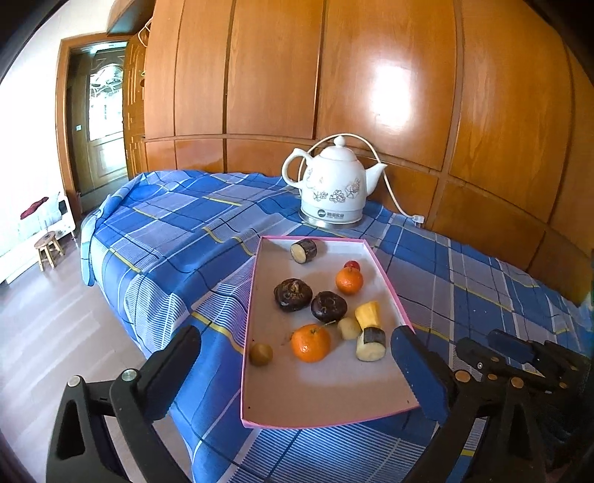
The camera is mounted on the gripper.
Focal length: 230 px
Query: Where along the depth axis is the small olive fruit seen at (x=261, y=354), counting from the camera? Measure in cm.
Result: 21.1 cm.
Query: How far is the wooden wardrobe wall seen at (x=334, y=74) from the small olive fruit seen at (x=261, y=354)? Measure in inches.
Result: 26.7 in.
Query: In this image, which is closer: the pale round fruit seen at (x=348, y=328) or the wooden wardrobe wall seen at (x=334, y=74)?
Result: The pale round fruit.
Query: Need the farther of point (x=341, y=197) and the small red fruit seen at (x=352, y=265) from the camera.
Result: Point (x=341, y=197).
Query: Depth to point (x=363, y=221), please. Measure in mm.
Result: 537 mm.
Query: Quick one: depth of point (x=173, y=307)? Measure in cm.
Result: 25.7 cm.
